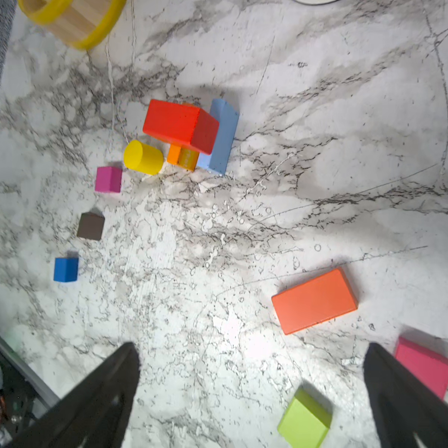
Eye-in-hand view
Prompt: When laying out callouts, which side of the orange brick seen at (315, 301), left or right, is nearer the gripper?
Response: left

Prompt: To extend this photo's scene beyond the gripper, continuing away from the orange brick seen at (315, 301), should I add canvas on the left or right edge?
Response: left

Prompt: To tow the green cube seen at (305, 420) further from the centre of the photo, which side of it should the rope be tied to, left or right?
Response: right

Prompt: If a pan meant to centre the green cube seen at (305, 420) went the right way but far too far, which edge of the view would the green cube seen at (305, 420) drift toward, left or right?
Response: left

